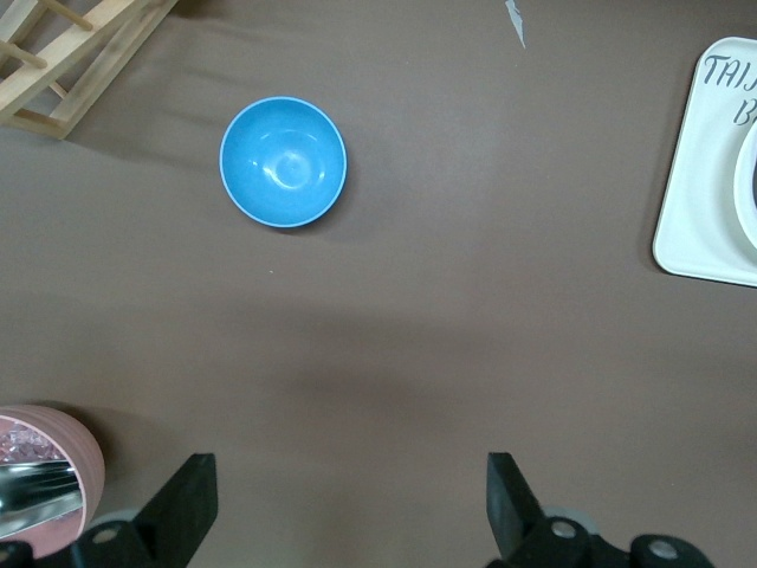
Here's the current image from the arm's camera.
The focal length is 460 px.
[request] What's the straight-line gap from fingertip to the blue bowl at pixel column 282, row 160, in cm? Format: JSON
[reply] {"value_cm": 42.1}
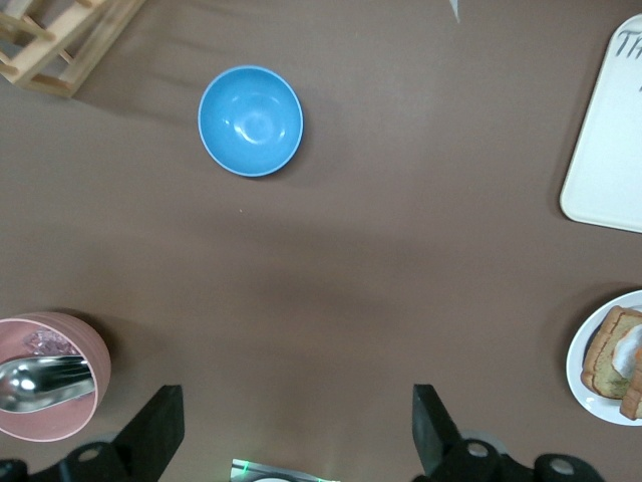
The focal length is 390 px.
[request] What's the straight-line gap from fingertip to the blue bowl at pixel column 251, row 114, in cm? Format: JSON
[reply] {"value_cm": 43.8}
